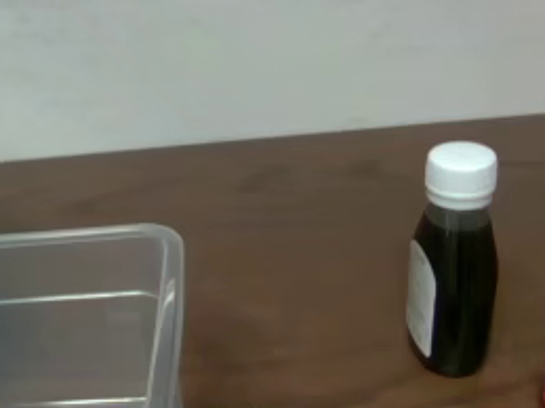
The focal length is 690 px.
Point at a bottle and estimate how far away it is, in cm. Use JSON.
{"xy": [451, 270], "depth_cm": 30.9}
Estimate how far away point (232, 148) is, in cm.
60.5
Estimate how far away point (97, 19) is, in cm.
55.1
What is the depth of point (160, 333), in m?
0.237
